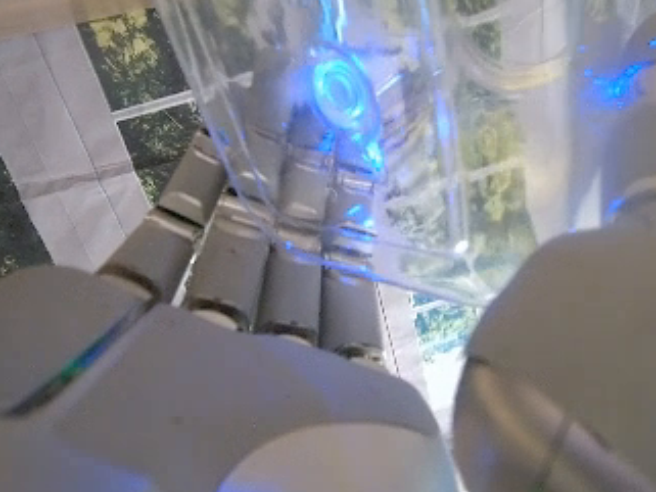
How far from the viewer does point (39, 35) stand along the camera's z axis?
583mm

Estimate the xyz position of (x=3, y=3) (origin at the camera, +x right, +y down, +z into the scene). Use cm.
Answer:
(-25.4, -17.8, 37.7)

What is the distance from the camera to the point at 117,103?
2.028 feet

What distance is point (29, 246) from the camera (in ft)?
2.229

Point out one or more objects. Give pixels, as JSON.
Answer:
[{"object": "jar", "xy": [356, 70]}]

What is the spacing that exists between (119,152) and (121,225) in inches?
3.87

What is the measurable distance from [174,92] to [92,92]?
0.331ft

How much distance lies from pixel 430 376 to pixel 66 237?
0.608 meters

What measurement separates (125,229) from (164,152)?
12.2 cm

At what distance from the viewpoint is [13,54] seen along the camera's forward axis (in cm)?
58.9

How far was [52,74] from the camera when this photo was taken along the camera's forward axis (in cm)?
60.1

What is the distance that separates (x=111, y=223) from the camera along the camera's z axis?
67.4 centimetres

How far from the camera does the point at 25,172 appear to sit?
64.2 centimetres

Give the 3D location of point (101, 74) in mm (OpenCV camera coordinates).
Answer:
(-287, -204, 604)

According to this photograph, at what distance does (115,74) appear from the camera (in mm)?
605
